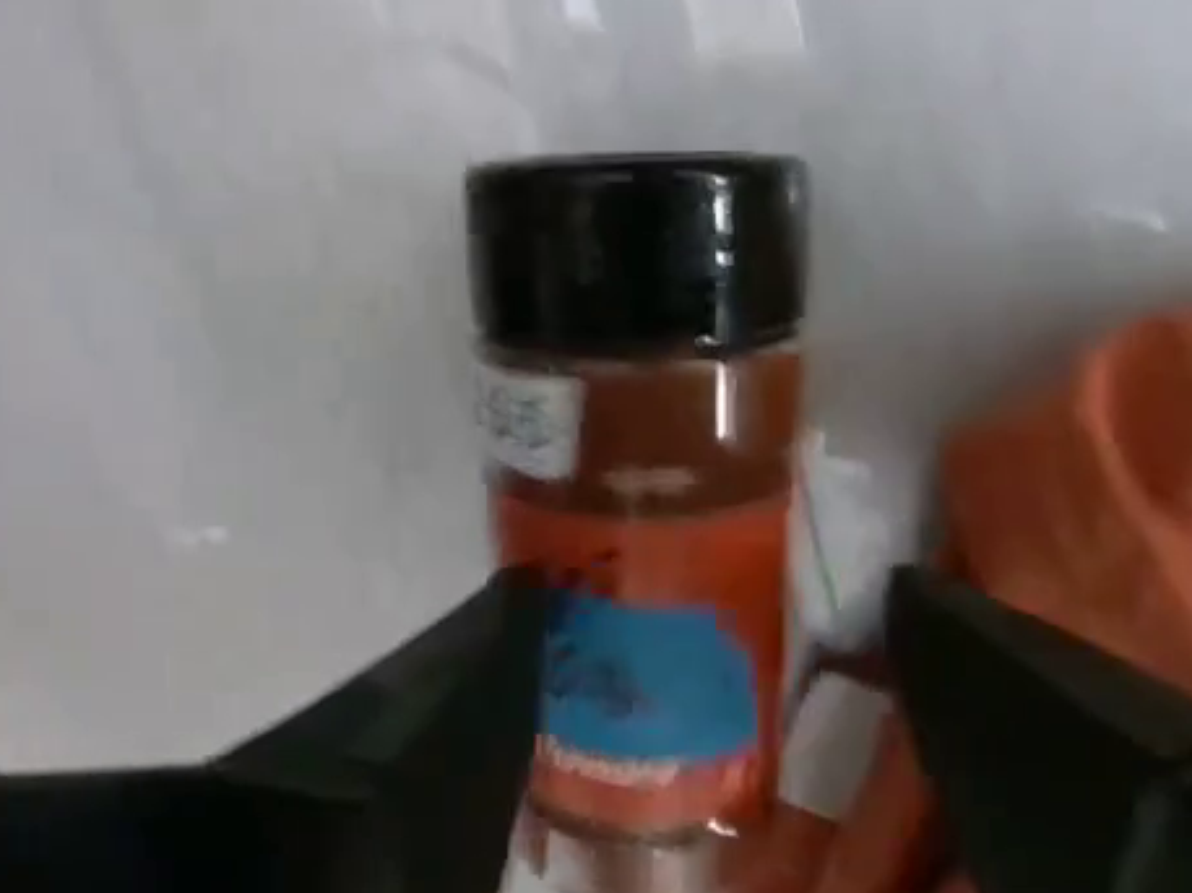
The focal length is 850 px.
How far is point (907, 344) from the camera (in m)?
0.138
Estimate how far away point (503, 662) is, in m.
0.083
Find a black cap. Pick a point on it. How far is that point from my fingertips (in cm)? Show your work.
Where the fingertips would meet: pixel (731, 598), depth ≈ 10.9 cm
Black cap: pixel (636, 246), depth ≈ 8.9 cm
Ahead = object depth - fingertip depth = 8.9 - 10.9 = -2.0 cm
Right of the fingertips ≈ -1.2 cm
Down from the fingertips ≈ -4.0 cm
Total distance = √(ahead² + right² + down²) = √((-2.0)² + (-1.2)² + (-4.0)²) = 4.6 cm
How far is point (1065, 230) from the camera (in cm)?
12.9
